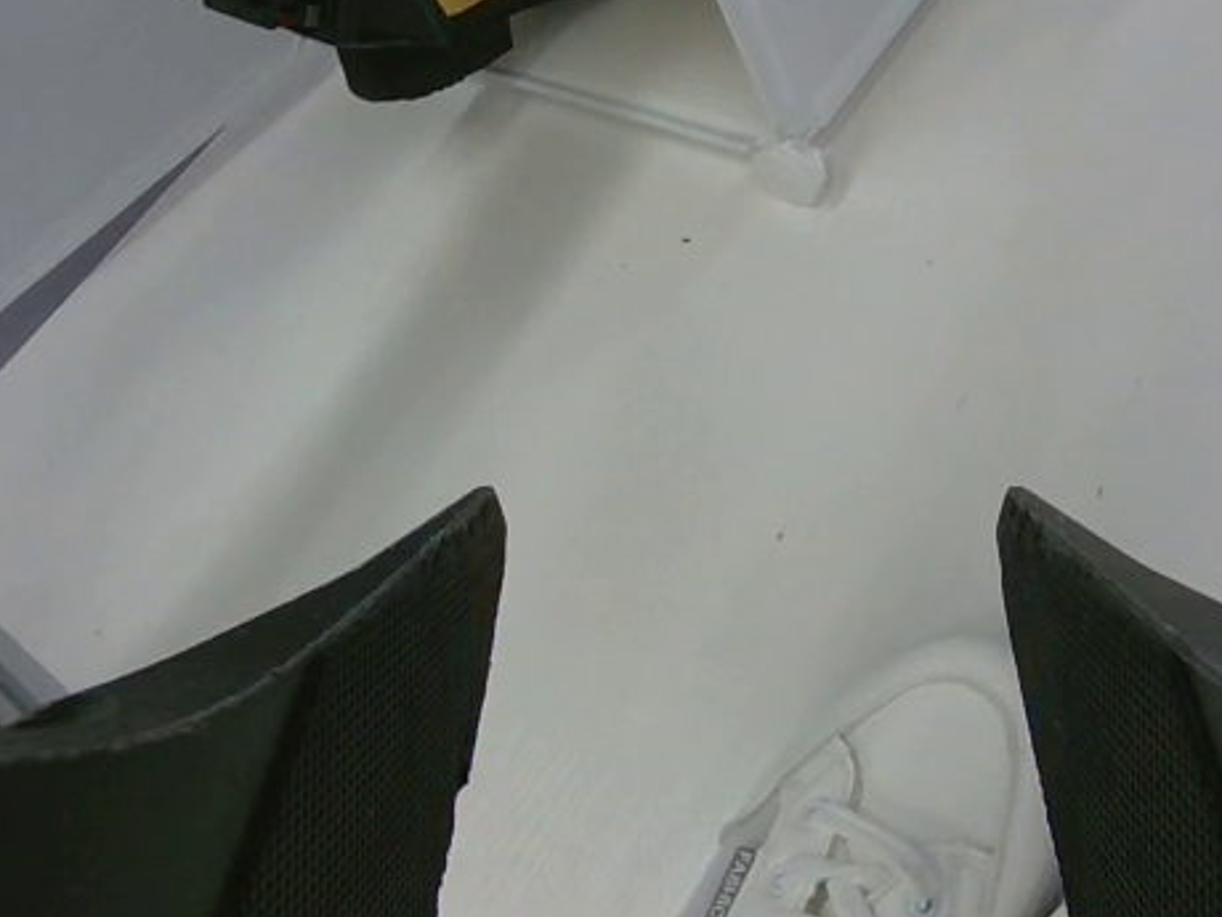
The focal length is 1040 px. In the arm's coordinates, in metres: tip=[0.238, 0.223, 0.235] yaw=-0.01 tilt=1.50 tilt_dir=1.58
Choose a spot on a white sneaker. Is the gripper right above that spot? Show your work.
White sneaker: at (891, 873)
Spot straight below the gripper: (965, 802)
Offset right in the picture ≈ -0.020 m
Offset up in the picture ≈ -0.018 m
Picture right, in the arm's axes = (cos(yaw), sin(yaw)) = (cos(-0.01), sin(-0.01)) = (1.000, -0.010)
Picture up, in the arm's axes = (-sin(yaw), cos(yaw)) = (0.010, 1.000)
Move = offset right * picture right + offset up * picture up = -0.020 * (1.000, -0.010) + (-0.018) * (0.010, 1.000) = (-0.020, -0.018) m
Goal = tip + move = (0.238, 0.223) + (-0.020, -0.018) = (0.218, 0.205) m
Distance to move = sqrt((-0.020)^2 + (-0.018)^2) = 0.027 m
Lined up (within 0.02 m)? 0.027 >= 0.02, so no
